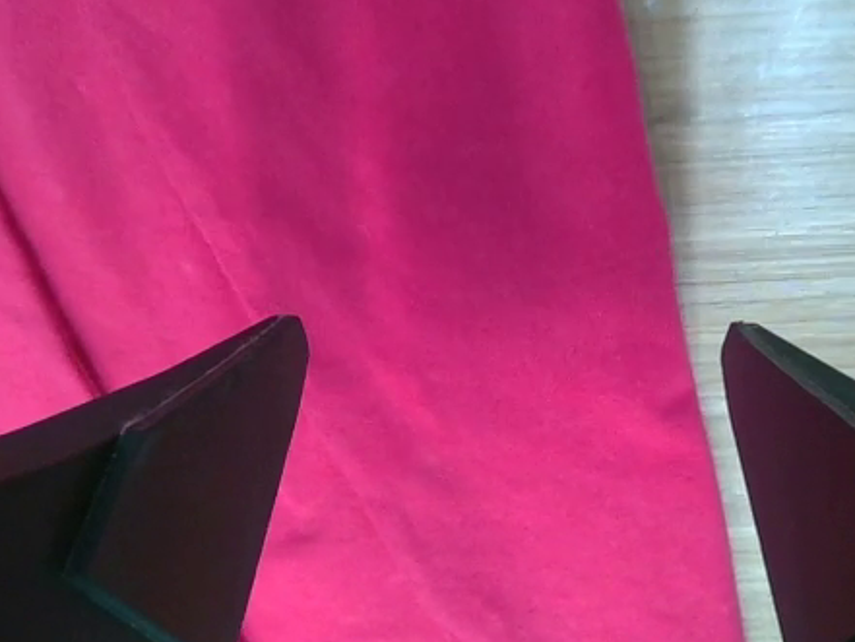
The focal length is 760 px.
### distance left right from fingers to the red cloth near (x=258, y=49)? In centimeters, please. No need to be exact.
Something like 5 cm left.

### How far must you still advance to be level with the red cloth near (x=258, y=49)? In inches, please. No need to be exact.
2 in more.

